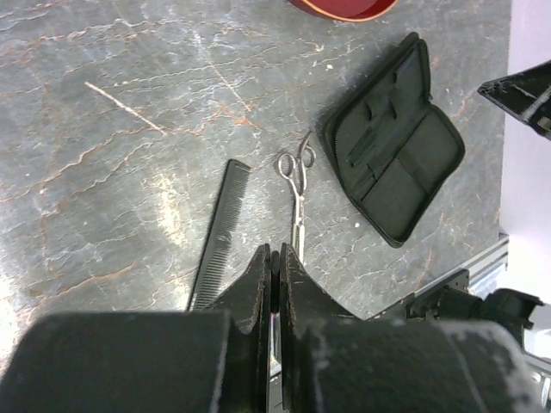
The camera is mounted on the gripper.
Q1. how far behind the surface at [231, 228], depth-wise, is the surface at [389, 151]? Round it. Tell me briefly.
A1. Just about 12 cm.

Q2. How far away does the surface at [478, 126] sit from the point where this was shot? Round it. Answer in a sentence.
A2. The surface at [478, 126] sits about 63 cm away.

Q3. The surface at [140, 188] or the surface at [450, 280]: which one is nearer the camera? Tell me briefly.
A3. The surface at [140, 188].

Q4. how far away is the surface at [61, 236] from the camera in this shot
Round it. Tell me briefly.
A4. About 26 cm from the camera.

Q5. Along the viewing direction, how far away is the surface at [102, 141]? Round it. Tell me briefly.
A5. Looks like 26 cm.

